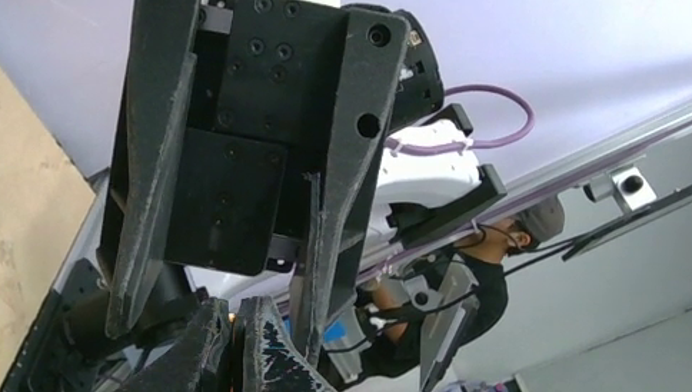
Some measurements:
Input: Is it point <45, 10> or point <638, 384> that's closer to the camera?
Output: Point <45, 10>
Input: For point <319, 155> and point <349, 172>, which is farther from the camera?
Output: Point <319, 155>
Input: Quick one: depth of point <226, 6>? A rough figure will do.
Output: 9 inches
Input: camera to point <666, 219> distance pls
A rough figure will do.
Output: 114 inches
